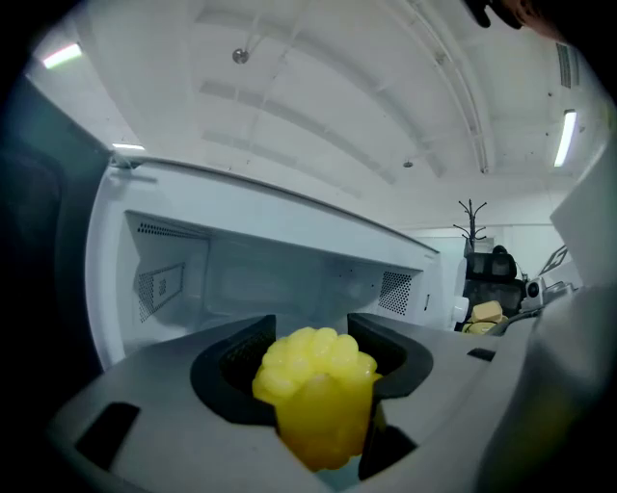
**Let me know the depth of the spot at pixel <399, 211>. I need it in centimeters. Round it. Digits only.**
414

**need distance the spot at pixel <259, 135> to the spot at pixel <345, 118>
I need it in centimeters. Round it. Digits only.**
206

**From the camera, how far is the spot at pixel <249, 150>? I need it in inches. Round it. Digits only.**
134

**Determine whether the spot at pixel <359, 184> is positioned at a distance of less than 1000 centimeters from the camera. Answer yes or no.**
Yes.

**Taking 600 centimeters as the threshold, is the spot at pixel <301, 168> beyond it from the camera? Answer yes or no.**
No.

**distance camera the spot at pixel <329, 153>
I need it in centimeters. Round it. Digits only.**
339

